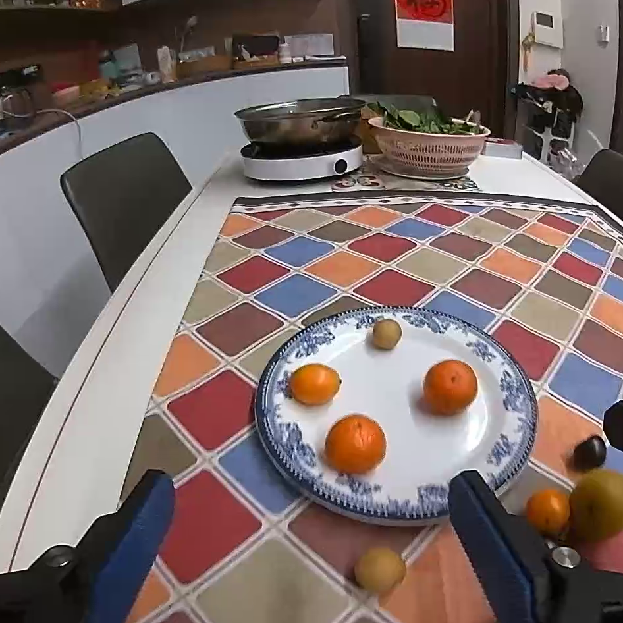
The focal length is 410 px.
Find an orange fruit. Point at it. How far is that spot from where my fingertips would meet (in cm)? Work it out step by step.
Where the fingertips would meet: pixel (311, 473), depth ≈ 13.1 cm
Orange fruit: pixel (354, 447), depth ≈ 24.8 cm
Ahead = object depth − fingertip depth = 24.8 − 13.1 = 11.7 cm
Right of the fingertips ≈ 2.7 cm
Down from the fingertips ≈ 1.5 cm
Total distance = √(ahead² + right² + down²) = √(11.7² + 2.7² + 1.5²) = 12.1 cm
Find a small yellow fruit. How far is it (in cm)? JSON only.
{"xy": [380, 569], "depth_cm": 19.7}
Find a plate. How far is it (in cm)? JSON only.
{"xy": [489, 438], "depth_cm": 27.0}
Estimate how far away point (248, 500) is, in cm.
25.9
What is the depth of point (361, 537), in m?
0.234
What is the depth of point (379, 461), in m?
0.255
